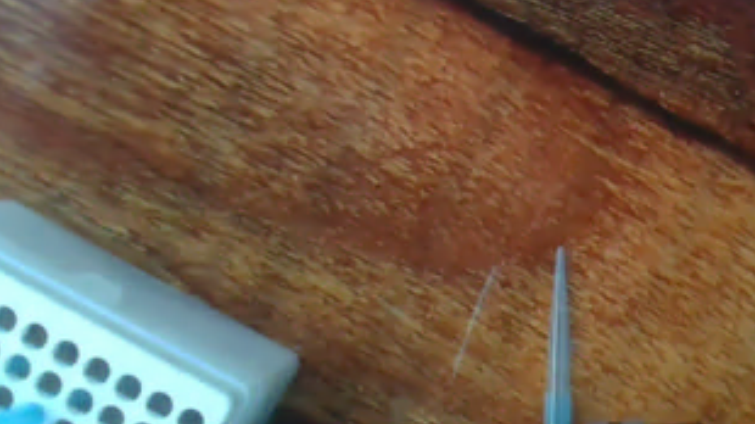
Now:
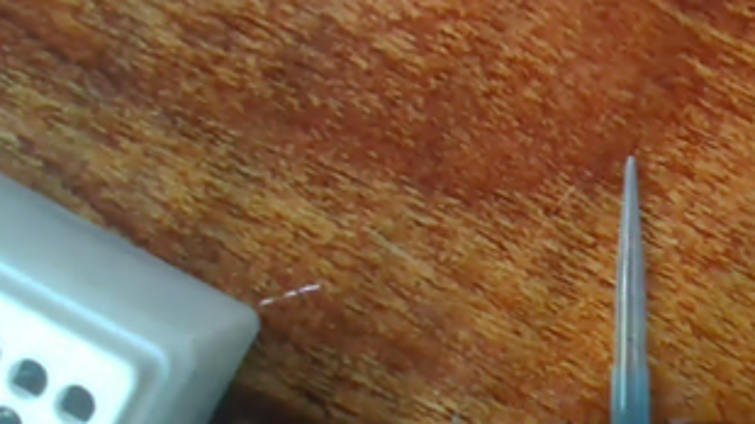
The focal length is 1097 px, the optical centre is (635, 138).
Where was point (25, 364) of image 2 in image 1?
[157, 395]
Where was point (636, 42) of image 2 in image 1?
[565, 167]
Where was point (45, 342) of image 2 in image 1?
[169, 380]
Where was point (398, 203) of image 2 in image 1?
[397, 278]
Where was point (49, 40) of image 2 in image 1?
[152, 163]
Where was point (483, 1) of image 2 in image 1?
[459, 137]
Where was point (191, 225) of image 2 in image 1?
[251, 293]
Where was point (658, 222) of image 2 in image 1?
[579, 292]
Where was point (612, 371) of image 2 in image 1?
[545, 396]
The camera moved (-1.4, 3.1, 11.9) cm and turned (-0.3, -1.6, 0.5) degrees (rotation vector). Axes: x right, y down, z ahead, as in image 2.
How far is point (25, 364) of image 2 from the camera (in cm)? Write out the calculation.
Match in image 1: (157, 395)
Lens distortion: small
Corrected for the turn = (157, 395) rotated by (0.3, 1.6, -0.5) degrees = (196, 390)
Disparity in x = 196 − 25 = 171 px
Pixels from centre = 196 − 635 = -439 px
Depth = (focal length × move right − pixels from centre × move ahead) ÷ disparity = (1097 × (-1.4) − (-439) × 11.9) ÷ 171 = (-1535.8 − (-5224.1)) ÷ 171 = 3688.3 ÷ 171 = 21.6 cm
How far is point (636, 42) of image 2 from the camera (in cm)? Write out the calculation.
Match in image 1: (565, 167)
Lens distortion: small
Corrected for the turn = (565, 167) rotated by (0.3, 1.6, -0.5) degrees = (596, 162)
Disparity in y = 162 − 42 = 120 px
Pixels from centre = 162 − 138 = 24 px
Depth = (focal length × move down − pixels from centre × move ahead) ÷ disparity = (1097 × 3.1 − 24 × 11.9) ÷ 120 = (3400.7 − 285.6) ÷ 120 = 3115.1 ÷ 120 = 26.0 cm
